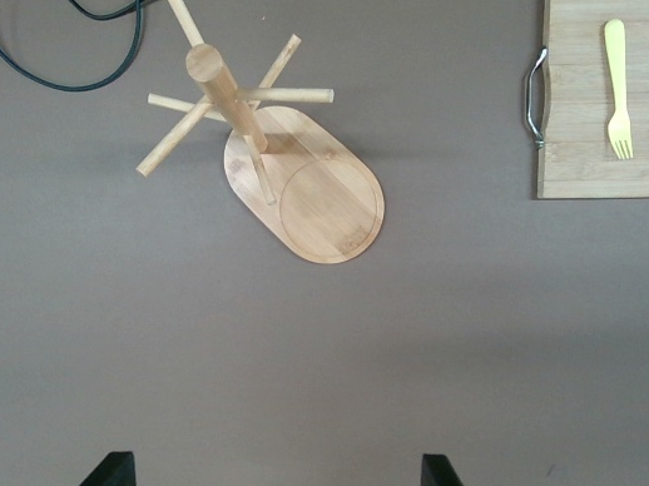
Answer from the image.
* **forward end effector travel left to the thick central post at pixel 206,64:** 6.7in
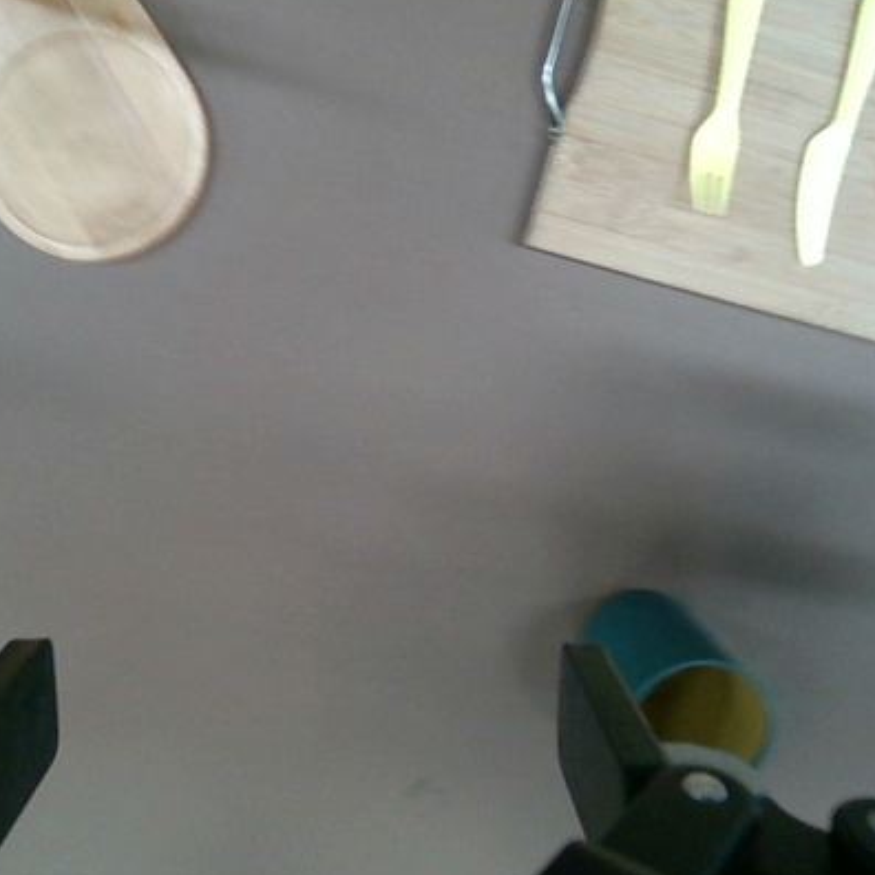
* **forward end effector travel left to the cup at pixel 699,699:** 13.1in
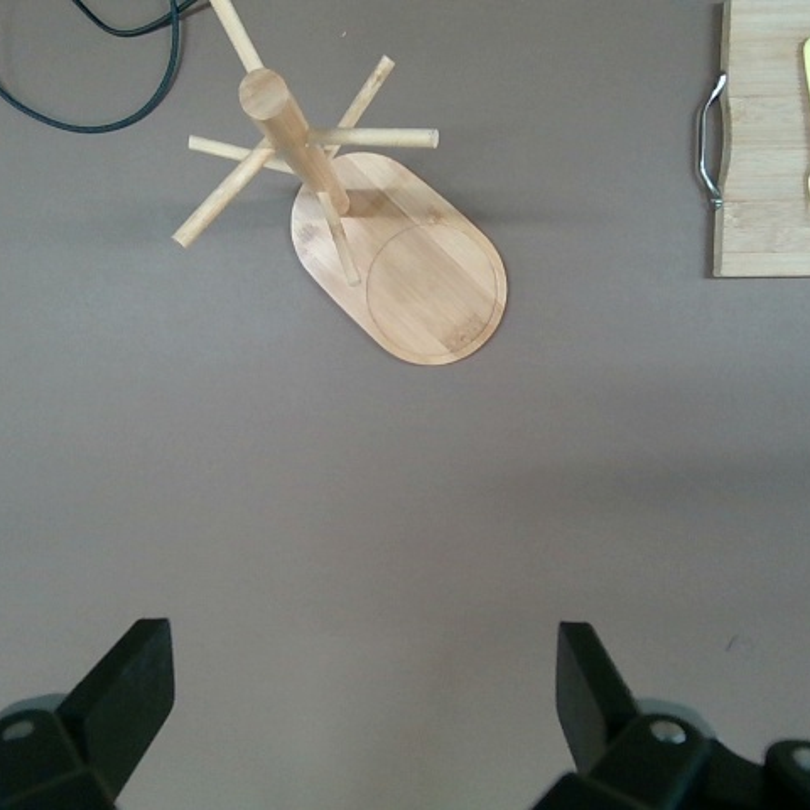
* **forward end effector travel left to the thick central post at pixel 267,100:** 6.6in
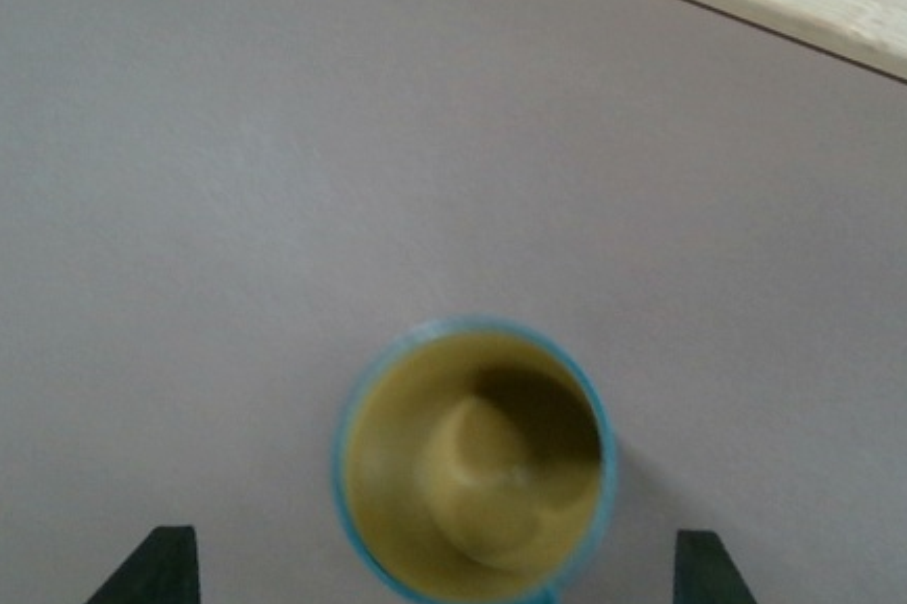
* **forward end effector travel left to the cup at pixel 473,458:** 6.0in
